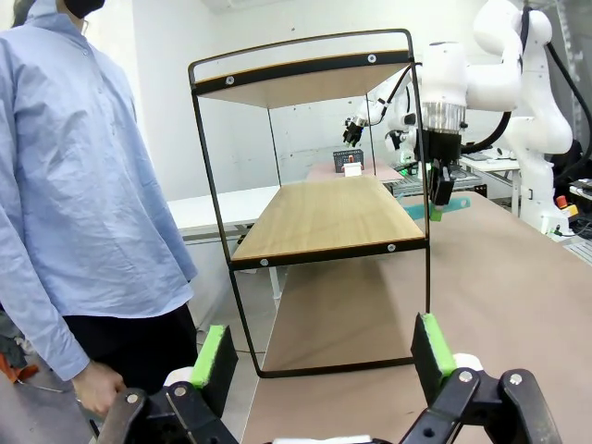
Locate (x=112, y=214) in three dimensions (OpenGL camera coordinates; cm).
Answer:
(-29.7, 2.1, -48.6)

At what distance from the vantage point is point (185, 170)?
220.4 cm

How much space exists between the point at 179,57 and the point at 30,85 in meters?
2.260

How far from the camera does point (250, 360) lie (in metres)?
1.687

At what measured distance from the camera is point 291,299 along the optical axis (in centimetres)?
56.3

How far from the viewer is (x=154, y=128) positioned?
1.845m

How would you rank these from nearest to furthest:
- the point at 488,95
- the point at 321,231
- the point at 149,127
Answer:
the point at 321,231 < the point at 488,95 < the point at 149,127

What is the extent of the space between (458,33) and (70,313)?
416.1 centimetres

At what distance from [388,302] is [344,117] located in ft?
10.682

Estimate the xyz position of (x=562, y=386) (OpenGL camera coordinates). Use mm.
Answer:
(296, -176, -253)

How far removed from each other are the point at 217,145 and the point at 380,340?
2.896 meters

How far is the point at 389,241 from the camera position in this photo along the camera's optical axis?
31.8cm

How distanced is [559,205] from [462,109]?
29.19 inches

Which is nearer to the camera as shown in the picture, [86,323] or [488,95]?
[86,323]

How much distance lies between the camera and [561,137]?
0.709 metres

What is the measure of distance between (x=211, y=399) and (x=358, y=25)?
3.860 m

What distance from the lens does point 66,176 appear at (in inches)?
16.34

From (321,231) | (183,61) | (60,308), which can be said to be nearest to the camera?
(321,231)

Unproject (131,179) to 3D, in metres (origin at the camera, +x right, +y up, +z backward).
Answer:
(-0.304, 0.087, -0.566)

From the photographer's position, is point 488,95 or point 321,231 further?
point 488,95

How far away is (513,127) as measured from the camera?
86.9cm

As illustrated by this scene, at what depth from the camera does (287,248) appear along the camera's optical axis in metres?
0.345
